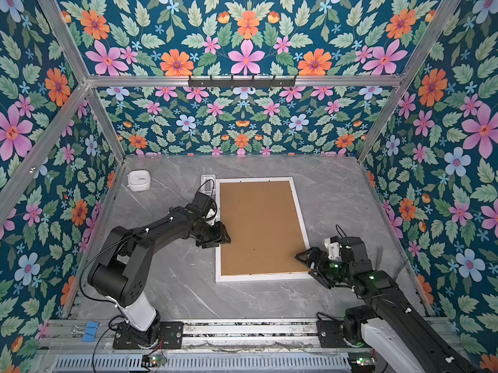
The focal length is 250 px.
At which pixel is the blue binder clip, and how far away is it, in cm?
(89, 335), 75.6 cm
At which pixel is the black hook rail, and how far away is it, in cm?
(274, 83), 93.5 cm
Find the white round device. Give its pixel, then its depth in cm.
(138, 180), 108.9 cm
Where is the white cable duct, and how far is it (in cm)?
(209, 363), 71.0 cm
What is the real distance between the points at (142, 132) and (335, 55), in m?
0.848
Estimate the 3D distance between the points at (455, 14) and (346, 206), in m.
0.704
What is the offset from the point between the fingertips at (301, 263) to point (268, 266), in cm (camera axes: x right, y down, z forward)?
-10.8, 1.6, 2.2
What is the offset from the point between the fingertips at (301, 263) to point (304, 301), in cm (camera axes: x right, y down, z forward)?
0.2, 11.5, -1.8
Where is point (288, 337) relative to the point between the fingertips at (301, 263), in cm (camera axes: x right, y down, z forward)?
-6.3, 19.5, -7.8
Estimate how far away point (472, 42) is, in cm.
70.2
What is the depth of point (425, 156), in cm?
86.9
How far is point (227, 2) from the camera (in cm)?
76.2
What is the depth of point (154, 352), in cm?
72.1
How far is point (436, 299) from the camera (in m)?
0.824
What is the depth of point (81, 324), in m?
0.781
